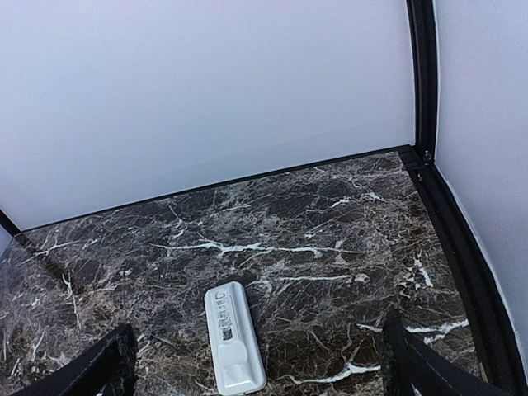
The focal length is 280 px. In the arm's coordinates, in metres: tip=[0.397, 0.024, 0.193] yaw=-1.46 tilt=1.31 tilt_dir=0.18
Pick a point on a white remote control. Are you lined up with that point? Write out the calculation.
White remote control: at (239, 369)
Going straight down, the gripper lands: below the picture
Gap right in the picture ≈ -0.067 m
Gap up in the picture ≈ 0.037 m
Picture right, in the arm's axes = (cos(yaw), sin(yaw)) = (cos(-1.46), sin(-1.46)) = (0.111, -0.994)
Picture up, in the arm's axes = (-sin(yaw), cos(yaw)) = (0.994, 0.111)
Move = gap right × picture right + gap up × picture up = -0.067 × (0.111, -0.994) + 0.037 × (0.994, 0.111) = (0.029, 0.071) m
New position = tip + move = (0.397, 0.024) + (0.029, 0.071) = (0.426, 0.095) m
Length of the move = √(0.029² + 0.071²) = 0.077 m
Lined up (within 0.02 m)? 0.077 ≥ 0.02, so no
